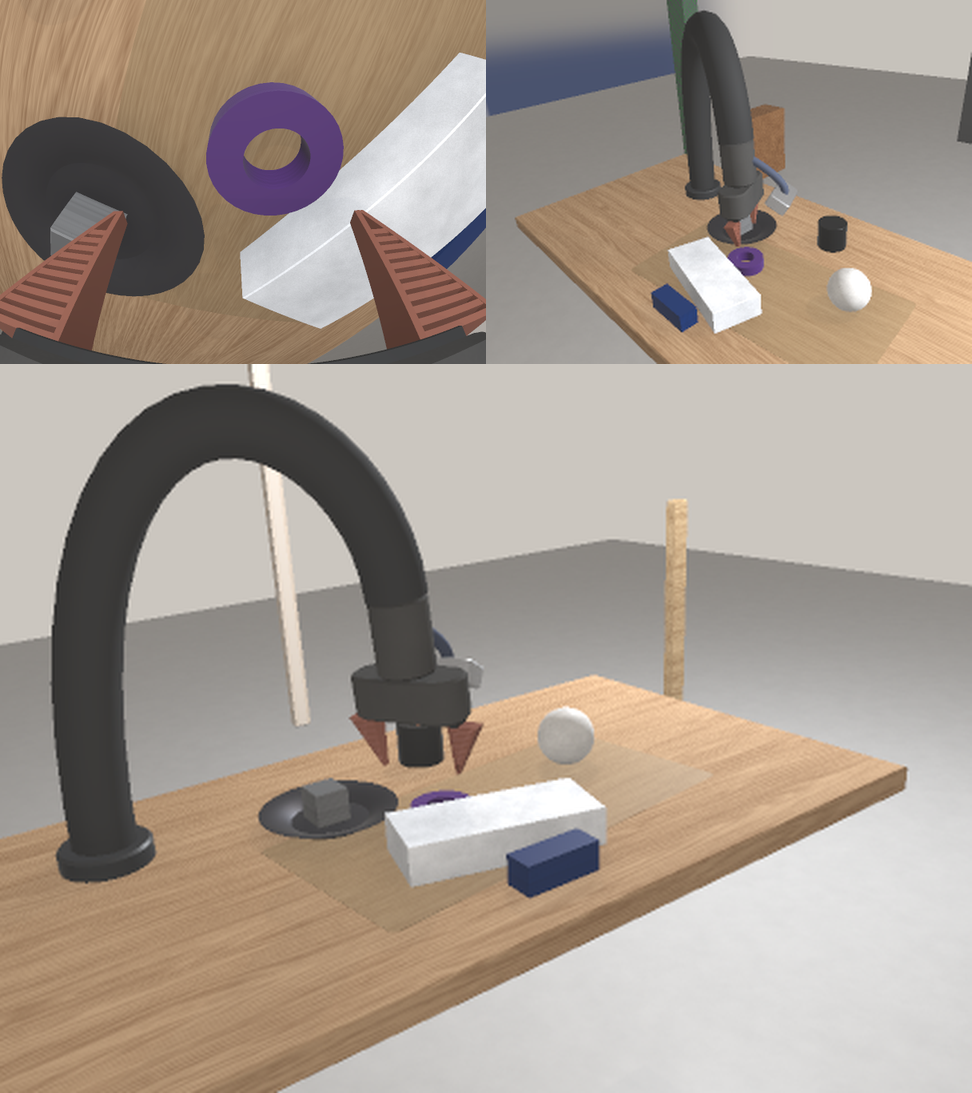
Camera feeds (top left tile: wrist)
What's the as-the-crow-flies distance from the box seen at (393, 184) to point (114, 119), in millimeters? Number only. 143
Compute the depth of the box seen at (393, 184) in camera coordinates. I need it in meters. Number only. 0.11
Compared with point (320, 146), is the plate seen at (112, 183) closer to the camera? No.
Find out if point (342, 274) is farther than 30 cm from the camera No.
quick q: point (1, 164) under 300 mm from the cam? Yes.
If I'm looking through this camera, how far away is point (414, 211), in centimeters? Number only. 12
